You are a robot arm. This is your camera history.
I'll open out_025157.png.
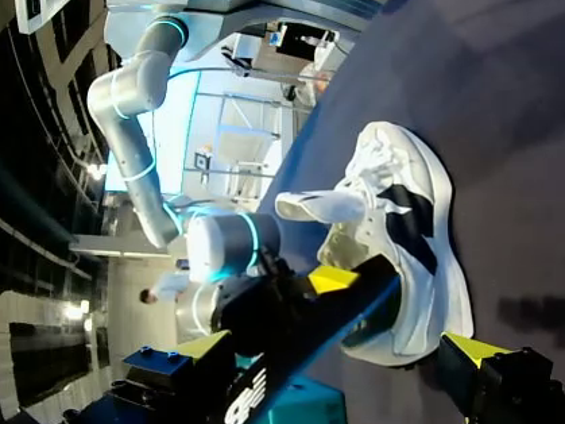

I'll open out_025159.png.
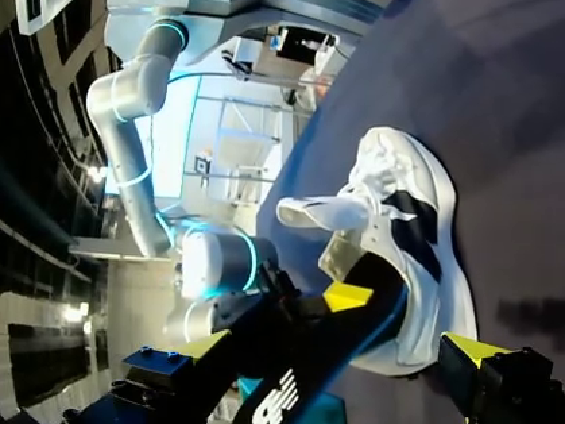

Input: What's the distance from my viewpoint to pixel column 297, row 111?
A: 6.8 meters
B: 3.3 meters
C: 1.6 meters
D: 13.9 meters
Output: B
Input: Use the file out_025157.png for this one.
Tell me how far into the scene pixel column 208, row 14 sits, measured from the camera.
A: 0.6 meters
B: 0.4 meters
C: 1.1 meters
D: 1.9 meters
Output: A
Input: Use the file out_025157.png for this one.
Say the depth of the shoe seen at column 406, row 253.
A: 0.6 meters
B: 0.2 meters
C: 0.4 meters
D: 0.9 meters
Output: B
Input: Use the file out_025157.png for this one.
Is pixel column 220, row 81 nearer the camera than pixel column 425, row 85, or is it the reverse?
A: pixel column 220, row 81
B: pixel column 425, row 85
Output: B
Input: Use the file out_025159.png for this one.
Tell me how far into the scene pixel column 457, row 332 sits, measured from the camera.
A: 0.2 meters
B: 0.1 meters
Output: A
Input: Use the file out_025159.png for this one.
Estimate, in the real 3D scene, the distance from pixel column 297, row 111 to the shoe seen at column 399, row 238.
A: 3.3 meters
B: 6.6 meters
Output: A
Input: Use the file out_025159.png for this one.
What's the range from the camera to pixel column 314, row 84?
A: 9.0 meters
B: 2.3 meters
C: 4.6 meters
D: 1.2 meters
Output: B
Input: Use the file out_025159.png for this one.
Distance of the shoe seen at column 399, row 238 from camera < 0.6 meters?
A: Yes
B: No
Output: A
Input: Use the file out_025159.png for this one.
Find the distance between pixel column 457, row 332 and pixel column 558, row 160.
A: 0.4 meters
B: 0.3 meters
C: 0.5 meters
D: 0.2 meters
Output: D
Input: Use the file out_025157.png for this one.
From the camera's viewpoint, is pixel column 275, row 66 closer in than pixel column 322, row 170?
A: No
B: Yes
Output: A
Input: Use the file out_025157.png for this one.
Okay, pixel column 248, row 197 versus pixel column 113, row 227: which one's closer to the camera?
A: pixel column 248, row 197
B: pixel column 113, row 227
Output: A
